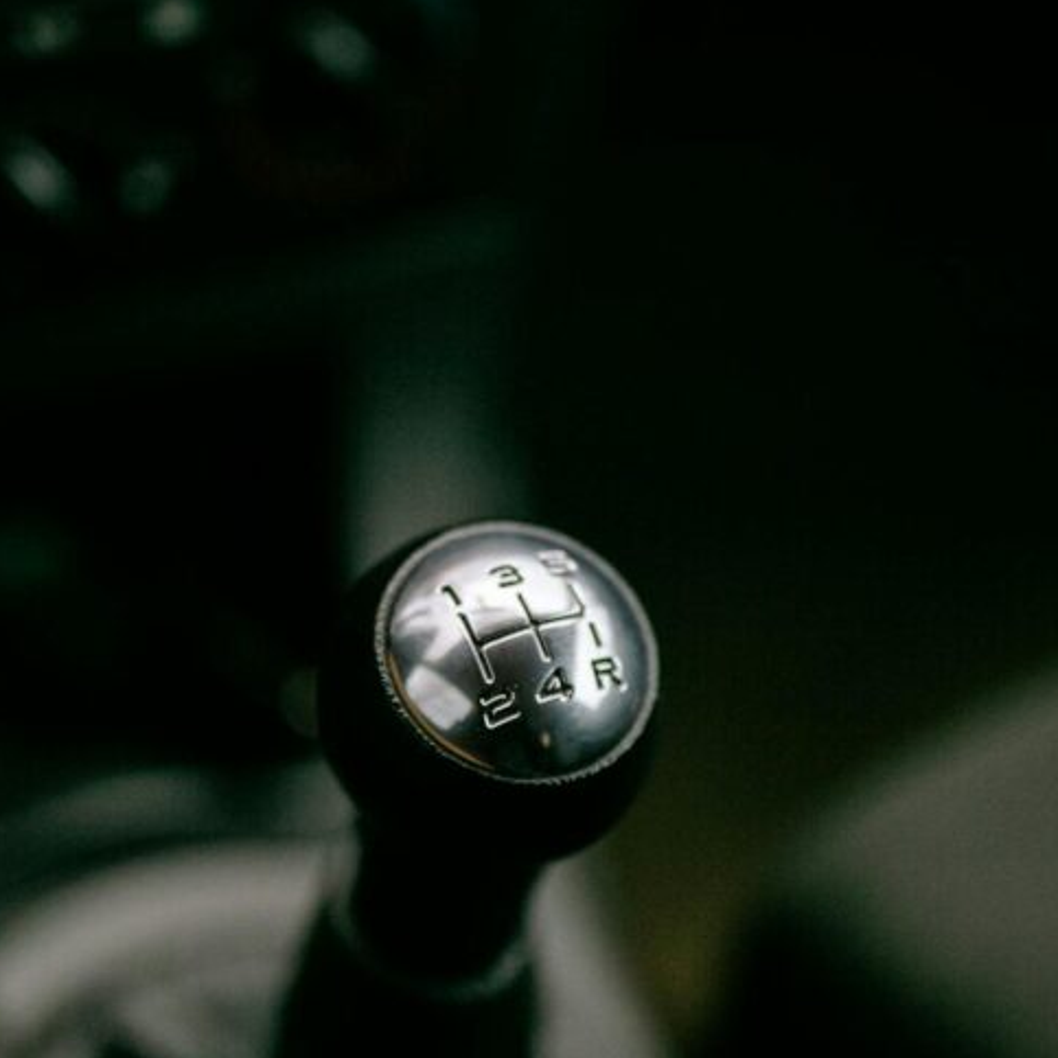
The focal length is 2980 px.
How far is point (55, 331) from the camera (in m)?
0.65
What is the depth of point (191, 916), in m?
0.65
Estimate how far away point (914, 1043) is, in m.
0.62
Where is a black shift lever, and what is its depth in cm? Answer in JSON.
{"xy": [434, 967], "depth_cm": 49.4}
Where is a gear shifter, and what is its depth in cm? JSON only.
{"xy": [480, 734], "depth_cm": 42.8}
